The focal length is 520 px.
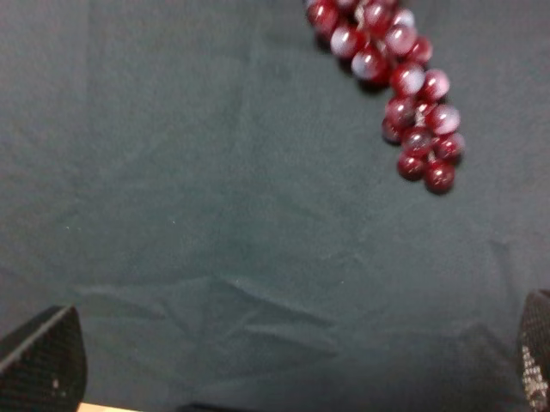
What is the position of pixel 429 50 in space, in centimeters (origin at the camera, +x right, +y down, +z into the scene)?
(9.6, -9.5, 32.6)

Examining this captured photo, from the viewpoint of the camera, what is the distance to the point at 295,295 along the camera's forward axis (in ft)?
1.144

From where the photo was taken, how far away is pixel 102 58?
344 mm

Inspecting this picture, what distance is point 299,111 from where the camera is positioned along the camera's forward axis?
35.3cm

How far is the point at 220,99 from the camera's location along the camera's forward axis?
34.9 centimetres

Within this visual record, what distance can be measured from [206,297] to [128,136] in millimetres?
117

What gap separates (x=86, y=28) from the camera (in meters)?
0.344

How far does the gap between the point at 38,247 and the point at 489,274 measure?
29.9cm

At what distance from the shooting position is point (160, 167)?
1.129 feet

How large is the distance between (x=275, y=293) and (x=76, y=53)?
204 mm

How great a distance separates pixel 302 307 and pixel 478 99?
7.40 inches

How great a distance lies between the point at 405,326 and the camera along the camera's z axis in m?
0.354

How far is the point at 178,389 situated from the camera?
341 mm

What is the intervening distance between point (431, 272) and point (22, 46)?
0.308 meters

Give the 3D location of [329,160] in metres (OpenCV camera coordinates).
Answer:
(0.038, -0.029, 0.354)

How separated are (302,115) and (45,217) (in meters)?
0.180

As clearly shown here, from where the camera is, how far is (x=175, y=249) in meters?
0.343

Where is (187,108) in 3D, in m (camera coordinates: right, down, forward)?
(-0.057, -0.063, 0.347)
